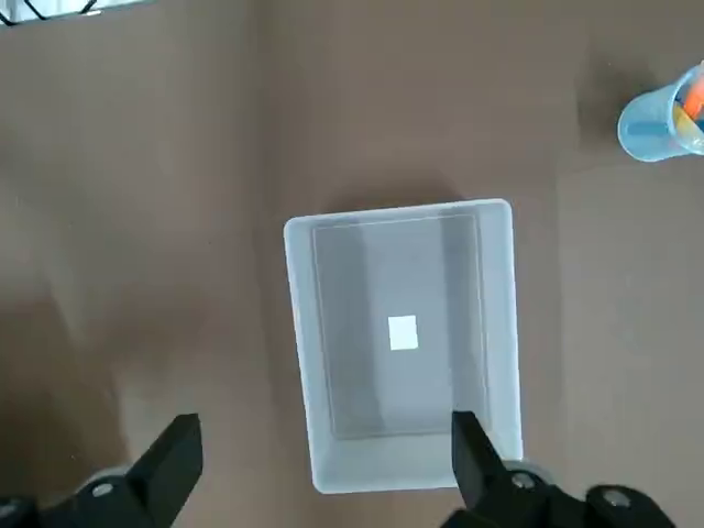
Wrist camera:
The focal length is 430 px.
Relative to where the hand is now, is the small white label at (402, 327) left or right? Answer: right
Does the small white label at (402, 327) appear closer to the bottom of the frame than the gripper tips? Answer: no
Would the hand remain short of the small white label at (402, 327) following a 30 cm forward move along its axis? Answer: yes
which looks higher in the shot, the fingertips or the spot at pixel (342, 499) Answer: the fingertips
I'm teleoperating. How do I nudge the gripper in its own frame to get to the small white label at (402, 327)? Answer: 7.1 cm right / 7.3 cm down / 40.3 cm forward
